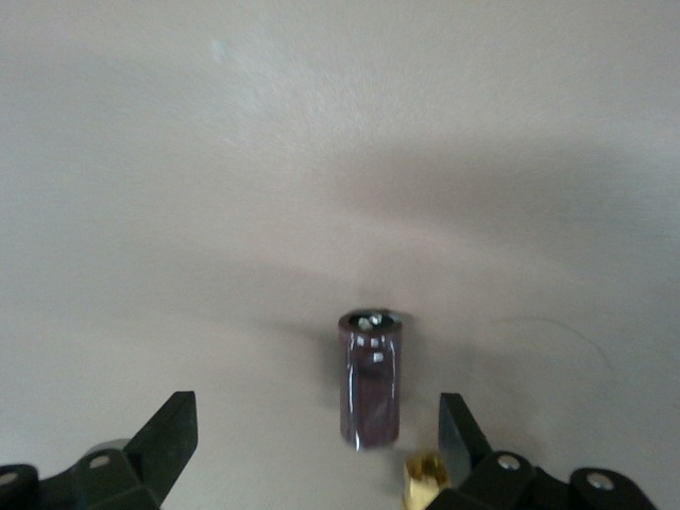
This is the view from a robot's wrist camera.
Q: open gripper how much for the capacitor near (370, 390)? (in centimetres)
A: 3cm
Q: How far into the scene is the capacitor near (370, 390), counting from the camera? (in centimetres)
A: 19cm
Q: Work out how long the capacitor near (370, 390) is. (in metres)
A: 0.07m
